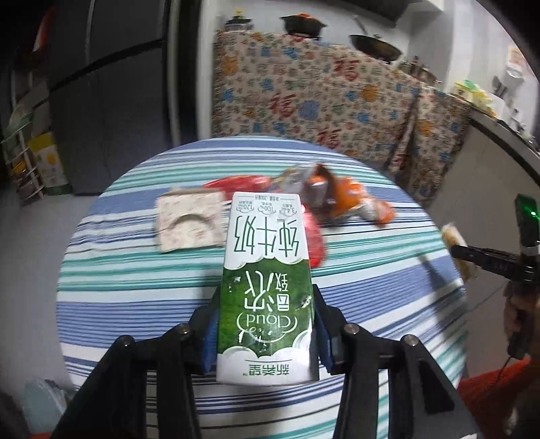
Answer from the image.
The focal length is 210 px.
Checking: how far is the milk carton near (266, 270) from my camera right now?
10.5 cm
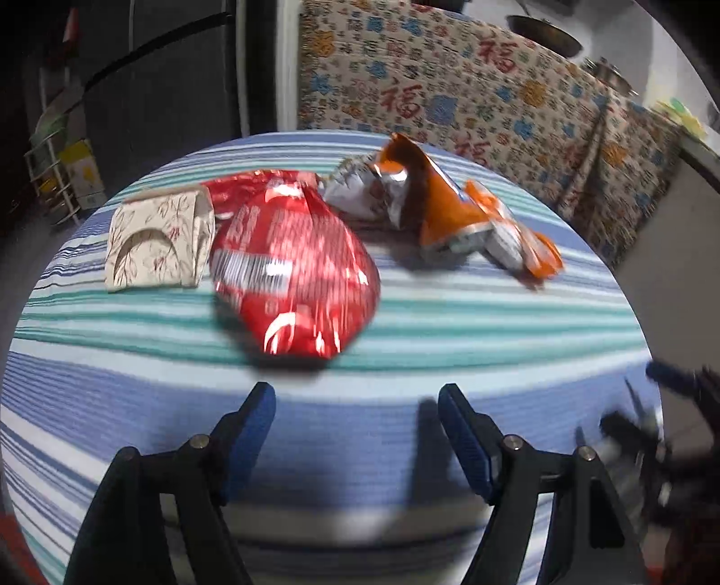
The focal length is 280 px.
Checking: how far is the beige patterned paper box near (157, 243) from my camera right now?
14.1 cm
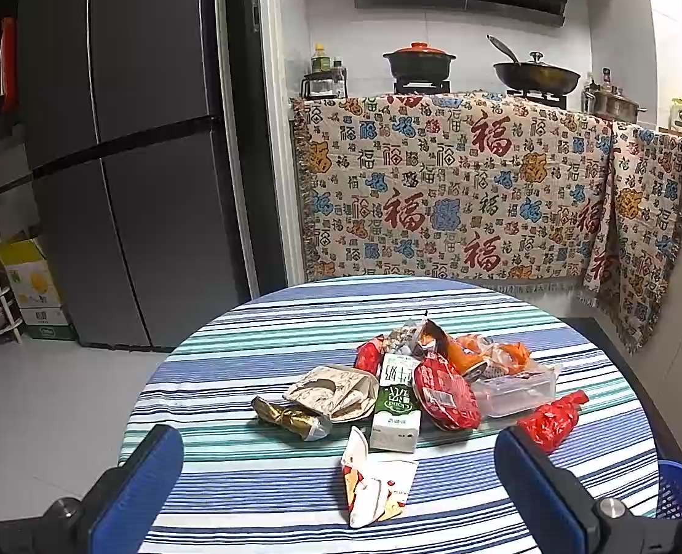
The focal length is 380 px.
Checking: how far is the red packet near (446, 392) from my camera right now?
36.2 cm
